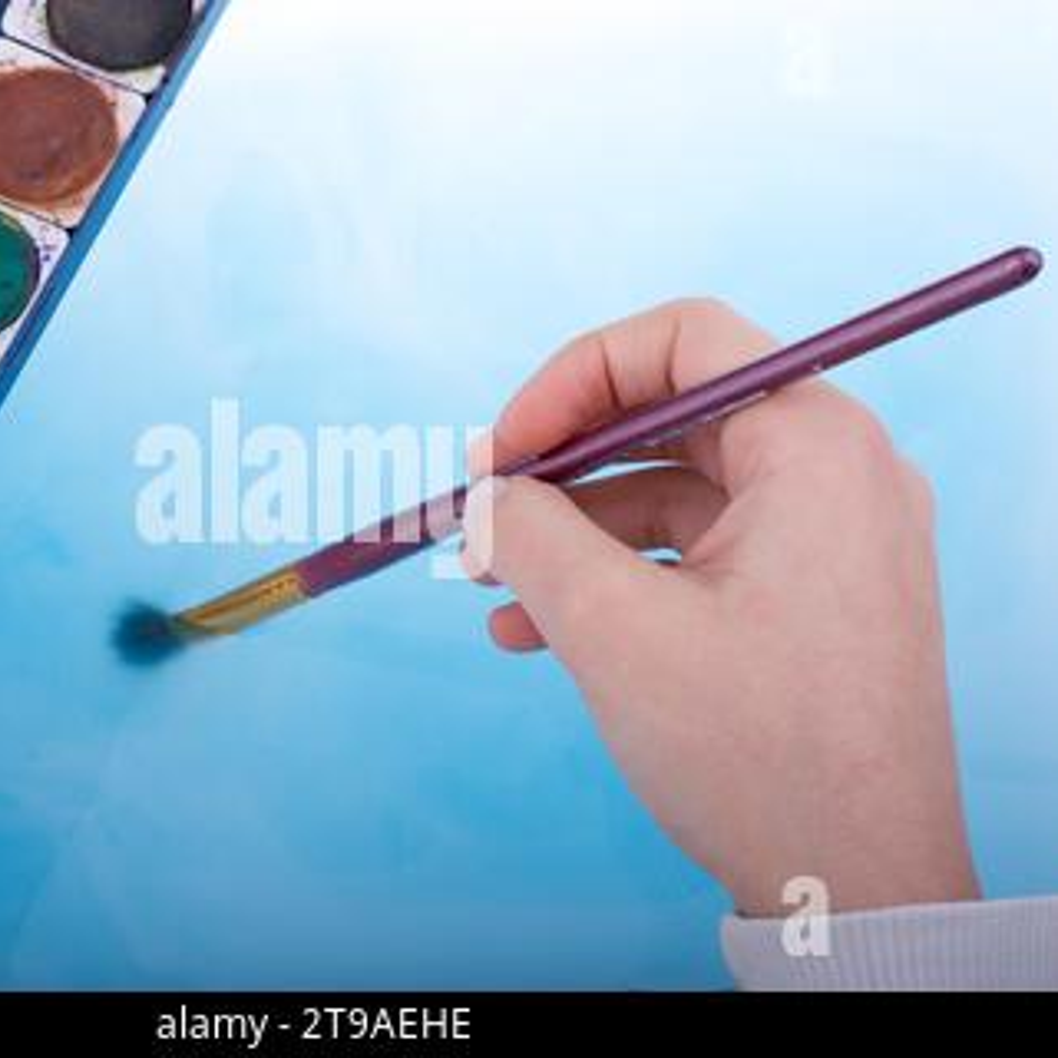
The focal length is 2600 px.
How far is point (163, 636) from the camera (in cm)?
47.7
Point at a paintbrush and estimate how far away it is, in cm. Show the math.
Position in the image: (573, 461)
Endpoints: (123, 652), (1043, 262)
Apparent size = √((1043 − 123)² + (652 − 262)²) = 999 px
True size ≈ 16.6 cm
Distance = focal length × true size / apparent size = 2600 × 16.6 / 999 = 43.2 cm
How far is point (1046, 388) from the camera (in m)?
0.478
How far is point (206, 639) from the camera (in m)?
0.477
